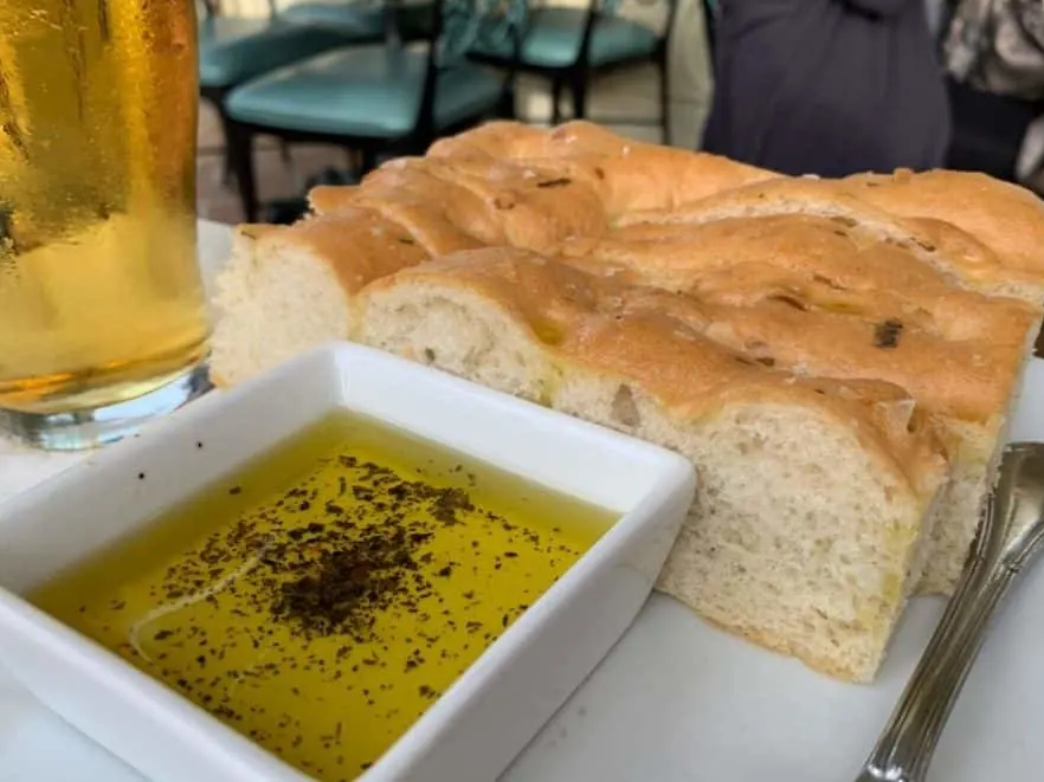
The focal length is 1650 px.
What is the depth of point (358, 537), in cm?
24.1
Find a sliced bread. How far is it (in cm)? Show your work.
Location: (719, 408)
Edges: (418, 267), (913, 577)
Apparent size = √((913 − 418)² + (577 − 267)²) = 584 px
Physical size ≈ 8.5 cm
Distance from the camera = focal length × physical size / apparent size = 1650 × 8.5 / 584 = 24.0 cm
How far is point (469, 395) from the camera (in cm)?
25.3
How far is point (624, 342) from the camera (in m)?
0.25
